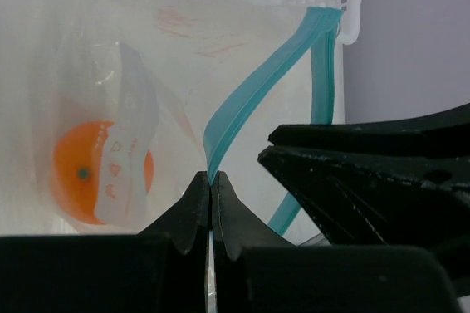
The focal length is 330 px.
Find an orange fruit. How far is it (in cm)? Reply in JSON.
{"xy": [77, 152], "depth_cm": 26.9}
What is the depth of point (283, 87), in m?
0.488
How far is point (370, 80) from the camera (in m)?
0.640
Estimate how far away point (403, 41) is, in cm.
59.4
